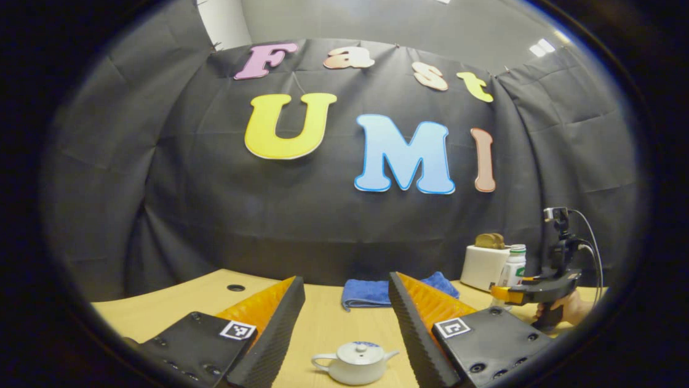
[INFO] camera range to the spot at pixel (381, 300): 463mm
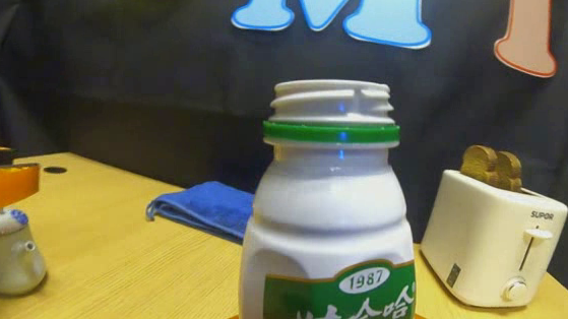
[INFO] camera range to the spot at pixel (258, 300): 80mm
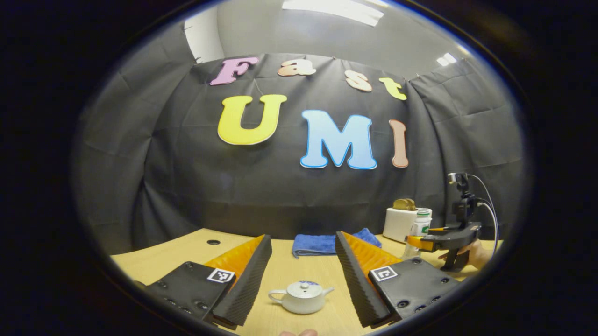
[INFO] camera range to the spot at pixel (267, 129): 665mm
